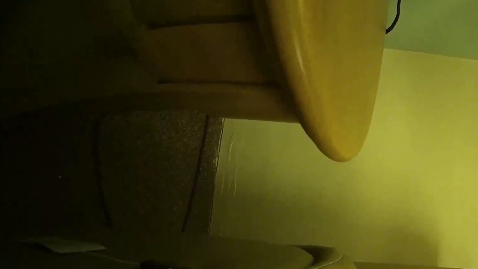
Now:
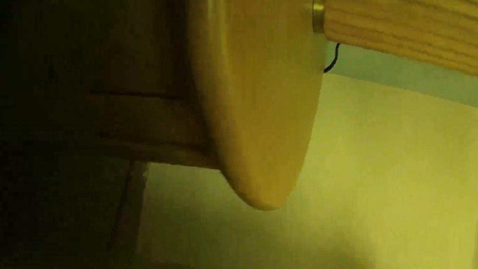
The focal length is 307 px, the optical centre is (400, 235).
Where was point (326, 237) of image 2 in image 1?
[391, 214]
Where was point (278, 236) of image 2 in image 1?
[345, 214]
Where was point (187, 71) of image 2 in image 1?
out of view
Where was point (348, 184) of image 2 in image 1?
[412, 160]
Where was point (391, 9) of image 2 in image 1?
out of view
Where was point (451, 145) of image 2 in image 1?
out of view
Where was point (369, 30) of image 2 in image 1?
out of view
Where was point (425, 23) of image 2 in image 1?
out of view
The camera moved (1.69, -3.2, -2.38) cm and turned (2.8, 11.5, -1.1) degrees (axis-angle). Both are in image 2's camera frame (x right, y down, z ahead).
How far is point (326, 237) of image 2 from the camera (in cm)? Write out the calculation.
Match in image 1: (391, 214)
Lens distortion: small
Corrected for the turn = (391, 214) rotated by (-2.8, -11.5, 1.1) degrees = (328, 228)
Shift in y = 228 - 237 = -9 px, too small to triangulate
Depth ≈ 109.4 cm
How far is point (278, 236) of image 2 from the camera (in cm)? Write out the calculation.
Match in image 1: (345, 214)
Lens distortion: small
Corrected for the turn = (345, 214) rotated by (-2.8, -11.5, 1.1) degrees = (279, 227)
Shift in y = 227 - 236 = -9 px, too small to triangulate
Depth ≈ 105.9 cm
